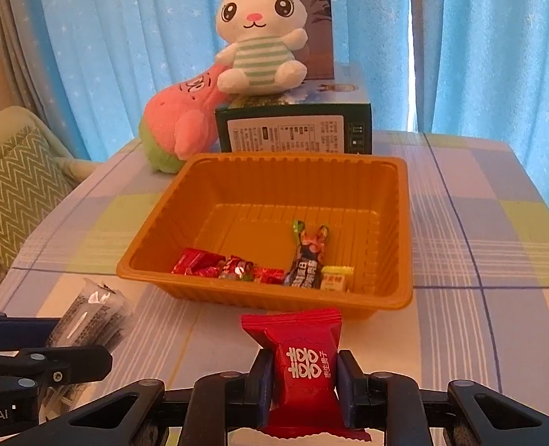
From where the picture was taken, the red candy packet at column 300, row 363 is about 4.8 inches away.
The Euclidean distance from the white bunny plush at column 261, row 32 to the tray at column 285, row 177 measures 7.7 inches.
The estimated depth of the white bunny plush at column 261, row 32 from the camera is 17.1 inches.
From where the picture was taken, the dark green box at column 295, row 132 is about 18.5 inches away.
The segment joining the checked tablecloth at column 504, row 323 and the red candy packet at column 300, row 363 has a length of 10.9 inches.
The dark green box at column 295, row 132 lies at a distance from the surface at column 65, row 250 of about 14.3 inches.
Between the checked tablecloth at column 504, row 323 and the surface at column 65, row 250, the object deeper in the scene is the surface at column 65, row 250.
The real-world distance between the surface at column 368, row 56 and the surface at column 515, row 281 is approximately 19.0 inches.
